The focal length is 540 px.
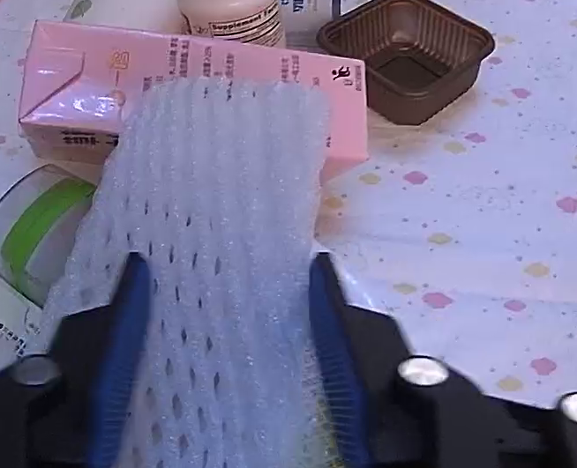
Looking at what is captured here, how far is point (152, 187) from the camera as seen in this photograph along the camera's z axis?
0.414 ft

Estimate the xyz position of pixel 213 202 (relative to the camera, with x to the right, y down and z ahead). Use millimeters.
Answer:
(-17, -7, 121)

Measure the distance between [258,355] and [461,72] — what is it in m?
0.18

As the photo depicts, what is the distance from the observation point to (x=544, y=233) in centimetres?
20.8

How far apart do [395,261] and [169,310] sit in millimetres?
114

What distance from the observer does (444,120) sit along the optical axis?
0.25 m

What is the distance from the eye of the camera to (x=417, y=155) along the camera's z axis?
23.6 cm

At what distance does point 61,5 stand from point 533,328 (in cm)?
35.4

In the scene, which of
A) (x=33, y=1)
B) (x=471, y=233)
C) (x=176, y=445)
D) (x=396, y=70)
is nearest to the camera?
(x=176, y=445)

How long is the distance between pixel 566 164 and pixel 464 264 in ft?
0.24

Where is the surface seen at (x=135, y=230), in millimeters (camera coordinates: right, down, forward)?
(-36, 0, 124)

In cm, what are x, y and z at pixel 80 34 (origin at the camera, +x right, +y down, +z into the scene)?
(-6.9, -6.5, 16.2)

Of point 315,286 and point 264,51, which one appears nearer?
point 315,286

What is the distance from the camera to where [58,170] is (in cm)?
18.7

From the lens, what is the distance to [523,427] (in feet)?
0.25

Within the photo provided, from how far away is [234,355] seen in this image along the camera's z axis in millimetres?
113

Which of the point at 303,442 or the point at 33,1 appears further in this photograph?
the point at 33,1

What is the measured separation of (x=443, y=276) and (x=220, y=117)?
11.6 cm

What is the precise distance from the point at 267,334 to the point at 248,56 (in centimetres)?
10.6

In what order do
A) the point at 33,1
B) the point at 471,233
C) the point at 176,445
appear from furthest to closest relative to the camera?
the point at 33,1 > the point at 471,233 > the point at 176,445

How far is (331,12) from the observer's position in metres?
0.25

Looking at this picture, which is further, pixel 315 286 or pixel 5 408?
pixel 315 286

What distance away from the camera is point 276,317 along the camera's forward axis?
11.5 cm
